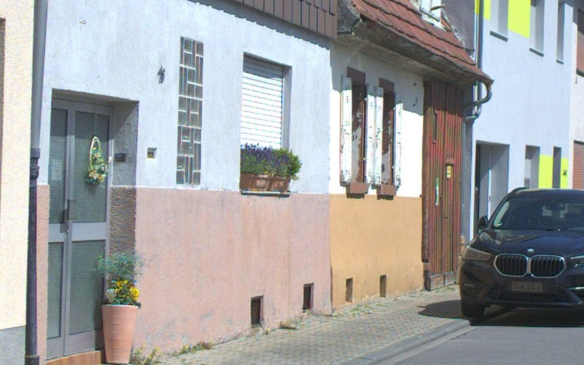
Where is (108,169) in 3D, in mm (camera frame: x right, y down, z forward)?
(-1409, -101, 15079)

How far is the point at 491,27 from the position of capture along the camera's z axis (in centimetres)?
3199

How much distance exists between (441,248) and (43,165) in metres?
16.0

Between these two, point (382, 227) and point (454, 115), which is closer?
point (382, 227)

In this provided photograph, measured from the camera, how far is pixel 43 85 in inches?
509

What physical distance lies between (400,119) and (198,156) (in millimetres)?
8962

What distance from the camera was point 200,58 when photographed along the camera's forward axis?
16.9 metres

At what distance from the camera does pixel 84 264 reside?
14.8m

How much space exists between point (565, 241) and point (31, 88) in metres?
11.7

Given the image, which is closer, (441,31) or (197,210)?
(197,210)

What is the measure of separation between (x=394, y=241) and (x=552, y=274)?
2.89 metres

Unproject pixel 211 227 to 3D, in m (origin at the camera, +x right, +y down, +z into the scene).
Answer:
(-0.70, 0.39, 17.26)

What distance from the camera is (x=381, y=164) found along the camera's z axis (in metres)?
24.4

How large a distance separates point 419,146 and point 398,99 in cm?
168

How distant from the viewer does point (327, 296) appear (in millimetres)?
21760

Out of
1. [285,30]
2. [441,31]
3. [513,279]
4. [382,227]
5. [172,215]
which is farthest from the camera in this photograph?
[441,31]

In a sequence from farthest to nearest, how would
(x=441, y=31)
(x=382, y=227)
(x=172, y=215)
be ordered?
(x=441, y=31) > (x=382, y=227) > (x=172, y=215)

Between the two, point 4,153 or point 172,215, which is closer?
point 4,153

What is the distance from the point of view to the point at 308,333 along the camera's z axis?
1979 centimetres

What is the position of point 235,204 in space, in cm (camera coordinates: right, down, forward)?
(-51, 20, 1797)

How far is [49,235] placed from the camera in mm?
13328

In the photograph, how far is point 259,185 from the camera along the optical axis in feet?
62.2

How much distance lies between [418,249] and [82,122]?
12.8 m
